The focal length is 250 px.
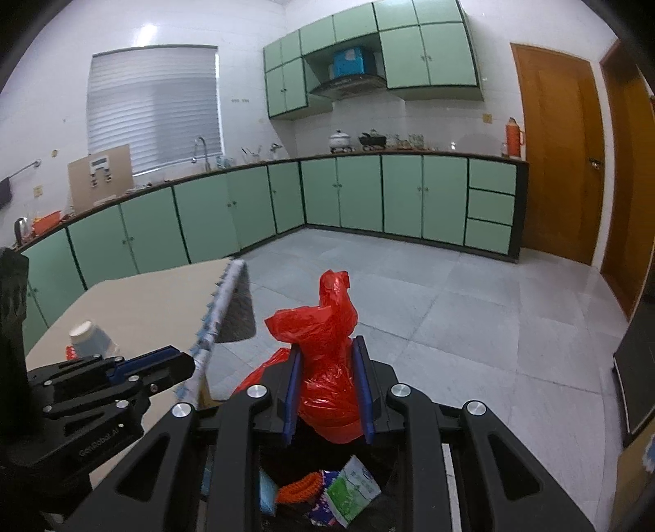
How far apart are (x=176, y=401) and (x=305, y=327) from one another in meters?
0.22

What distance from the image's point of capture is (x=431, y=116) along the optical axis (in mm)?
1874

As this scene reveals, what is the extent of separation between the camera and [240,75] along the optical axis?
200.8 cm

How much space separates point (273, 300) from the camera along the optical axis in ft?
4.61

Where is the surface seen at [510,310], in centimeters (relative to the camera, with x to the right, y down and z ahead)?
(96.6, 16.5, 107.2)

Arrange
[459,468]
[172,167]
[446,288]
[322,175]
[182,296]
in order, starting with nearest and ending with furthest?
[459,468] → [182,296] → [446,288] → [172,167] → [322,175]

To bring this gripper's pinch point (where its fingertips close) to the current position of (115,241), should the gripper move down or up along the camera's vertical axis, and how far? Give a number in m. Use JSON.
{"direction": "up", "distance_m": 0.293}

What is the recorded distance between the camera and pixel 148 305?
0.41 meters

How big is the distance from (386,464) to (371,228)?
2034 millimetres

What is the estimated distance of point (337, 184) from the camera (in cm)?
226.7

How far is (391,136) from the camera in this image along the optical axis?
184.2cm

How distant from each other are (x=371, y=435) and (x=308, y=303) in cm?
128.6

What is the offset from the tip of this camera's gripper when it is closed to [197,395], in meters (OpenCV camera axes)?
(-0.149, 0.094, 0.105)

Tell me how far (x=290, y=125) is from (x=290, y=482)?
3.43m

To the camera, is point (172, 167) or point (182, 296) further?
point (172, 167)

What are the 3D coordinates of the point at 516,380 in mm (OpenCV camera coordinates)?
(711, 385, 698)

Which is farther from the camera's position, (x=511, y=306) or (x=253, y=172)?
(x=253, y=172)

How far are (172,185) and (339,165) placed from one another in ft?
4.76

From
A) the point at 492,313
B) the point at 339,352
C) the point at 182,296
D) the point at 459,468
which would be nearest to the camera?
the point at 459,468

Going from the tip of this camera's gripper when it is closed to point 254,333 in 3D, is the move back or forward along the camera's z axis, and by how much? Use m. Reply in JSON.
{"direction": "forward", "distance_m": 0.607}

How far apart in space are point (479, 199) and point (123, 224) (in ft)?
8.25

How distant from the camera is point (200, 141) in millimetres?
1965

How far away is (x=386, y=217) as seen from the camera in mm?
2099

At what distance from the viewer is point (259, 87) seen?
2252 mm

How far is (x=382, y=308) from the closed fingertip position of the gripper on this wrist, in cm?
115.8

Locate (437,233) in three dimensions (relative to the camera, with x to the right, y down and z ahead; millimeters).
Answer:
(874, -368, 1867)
